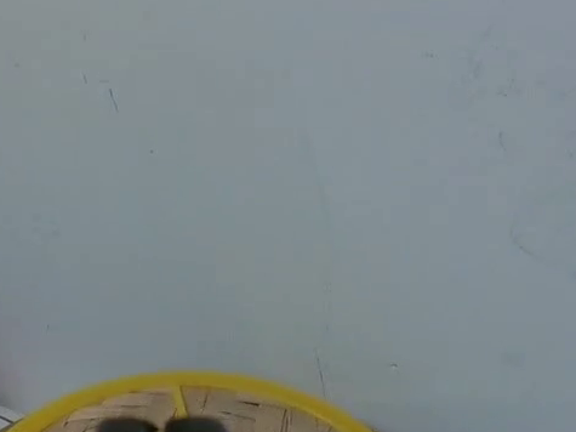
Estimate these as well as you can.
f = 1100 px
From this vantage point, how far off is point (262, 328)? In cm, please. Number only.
60.1
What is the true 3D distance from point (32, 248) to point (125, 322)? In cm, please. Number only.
7.4
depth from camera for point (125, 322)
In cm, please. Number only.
64.3
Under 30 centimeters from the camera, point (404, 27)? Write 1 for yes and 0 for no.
0
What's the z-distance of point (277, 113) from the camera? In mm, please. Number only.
550
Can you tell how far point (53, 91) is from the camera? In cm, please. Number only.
60.5
